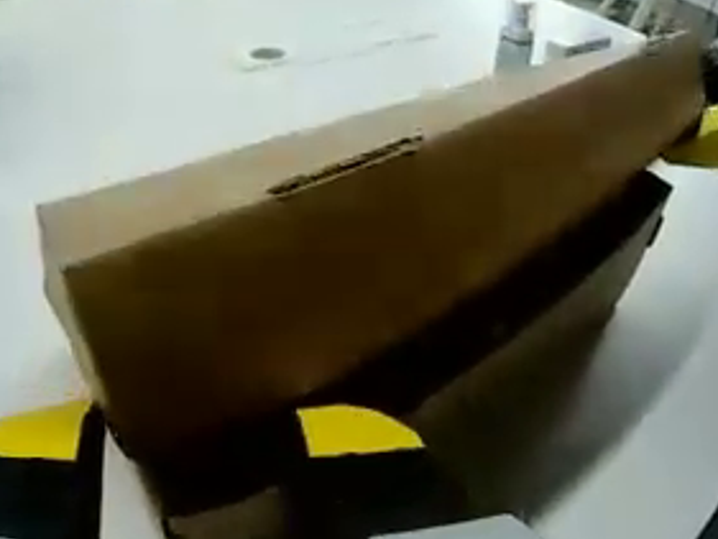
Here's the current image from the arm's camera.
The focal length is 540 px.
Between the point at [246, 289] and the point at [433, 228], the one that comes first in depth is the point at [246, 289].
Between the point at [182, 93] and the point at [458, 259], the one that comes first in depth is the point at [458, 259].
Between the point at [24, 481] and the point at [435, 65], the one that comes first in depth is the point at [24, 481].
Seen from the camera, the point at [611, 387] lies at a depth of twenty-eight centimetres.
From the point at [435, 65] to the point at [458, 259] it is fifty-two centimetres.
